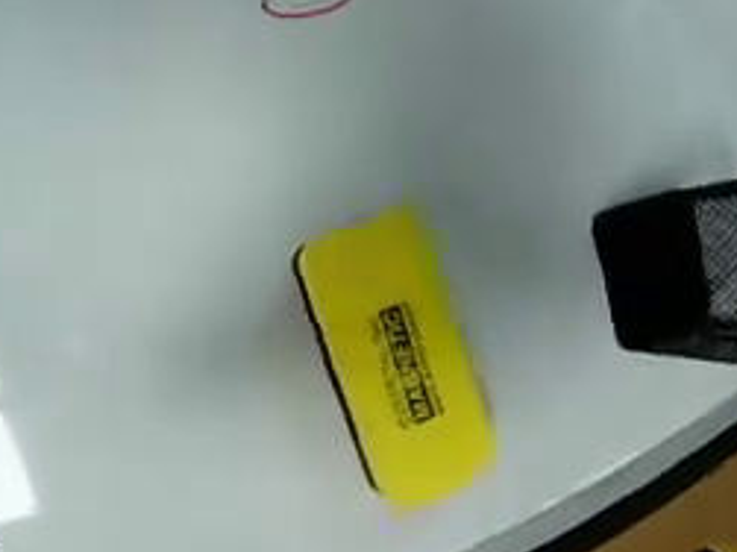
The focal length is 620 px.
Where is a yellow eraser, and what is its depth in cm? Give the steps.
Pixel: (380, 306)
Edge pixels: (352, 226), (446, 495)
Apparent size = √((446 − 352)² + (495 − 226)²) = 285 px
Physical size ≈ 11.1 cm
Depth = focal length × physical size ÷ apparent size = 620 × 11.1 ÷ 285 = 24.1 cm
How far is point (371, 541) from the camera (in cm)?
25.2
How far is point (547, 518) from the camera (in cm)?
28.0
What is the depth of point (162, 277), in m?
0.228
